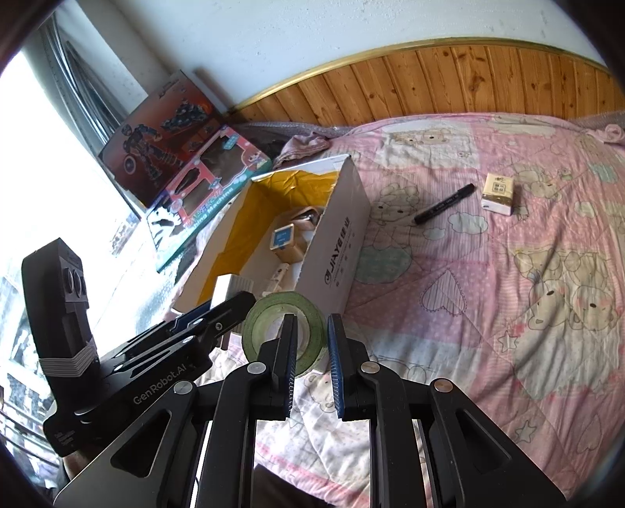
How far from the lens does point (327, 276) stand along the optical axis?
0.288m

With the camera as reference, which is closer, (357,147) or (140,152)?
(357,147)

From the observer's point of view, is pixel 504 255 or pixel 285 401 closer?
pixel 285 401

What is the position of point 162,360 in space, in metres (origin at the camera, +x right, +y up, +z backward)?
(-0.068, -0.047, -0.089)

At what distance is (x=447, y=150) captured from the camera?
16.91 inches

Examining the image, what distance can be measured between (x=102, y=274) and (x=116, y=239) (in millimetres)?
796

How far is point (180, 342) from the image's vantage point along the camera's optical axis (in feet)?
0.348

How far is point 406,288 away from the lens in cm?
31.0

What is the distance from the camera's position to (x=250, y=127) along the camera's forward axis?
2.497ft

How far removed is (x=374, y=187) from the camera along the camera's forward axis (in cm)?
46.4

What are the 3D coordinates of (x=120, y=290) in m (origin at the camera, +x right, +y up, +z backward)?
(-3.279, -0.538, -3.232)

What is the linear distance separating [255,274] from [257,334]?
0.342 metres

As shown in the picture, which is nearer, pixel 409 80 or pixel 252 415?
pixel 252 415

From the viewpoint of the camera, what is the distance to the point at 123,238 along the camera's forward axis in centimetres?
391.9

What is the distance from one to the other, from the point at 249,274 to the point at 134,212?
0.859 m

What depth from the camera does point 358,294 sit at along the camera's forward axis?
343 mm

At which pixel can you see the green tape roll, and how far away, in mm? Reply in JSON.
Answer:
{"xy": [273, 324], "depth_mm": 133}

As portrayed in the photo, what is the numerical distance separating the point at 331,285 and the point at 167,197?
2.378 ft
